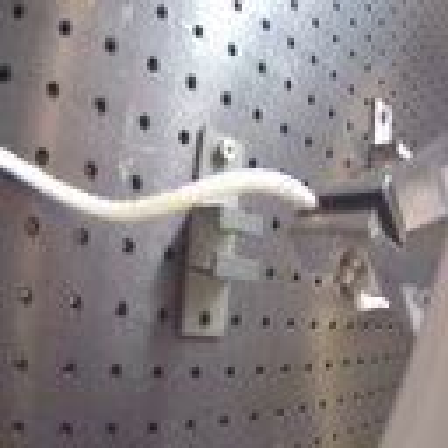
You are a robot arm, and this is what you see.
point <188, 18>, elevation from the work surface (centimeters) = 0.0
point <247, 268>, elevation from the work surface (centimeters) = 2.8
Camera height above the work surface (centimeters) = 17.6
